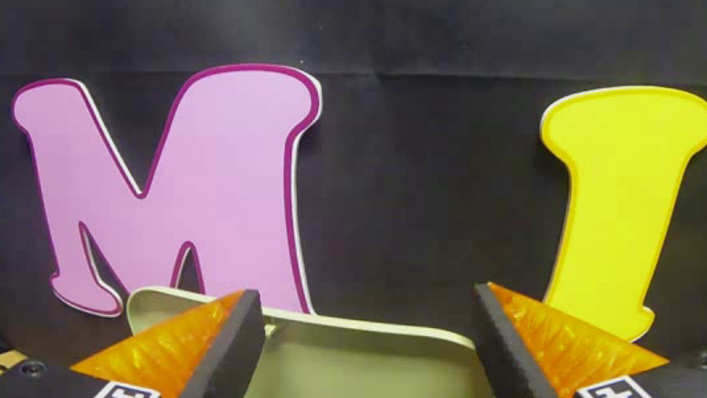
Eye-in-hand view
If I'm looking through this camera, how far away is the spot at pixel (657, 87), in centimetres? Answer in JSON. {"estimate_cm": 25.4}
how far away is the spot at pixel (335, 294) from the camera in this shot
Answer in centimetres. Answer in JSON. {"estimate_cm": 34.7}
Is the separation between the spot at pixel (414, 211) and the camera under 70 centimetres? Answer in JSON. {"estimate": true}
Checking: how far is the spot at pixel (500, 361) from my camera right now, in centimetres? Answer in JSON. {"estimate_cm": 11.3}
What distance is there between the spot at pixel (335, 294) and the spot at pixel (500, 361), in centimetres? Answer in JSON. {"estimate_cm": 24.3}
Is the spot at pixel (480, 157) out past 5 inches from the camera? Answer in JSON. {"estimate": true}
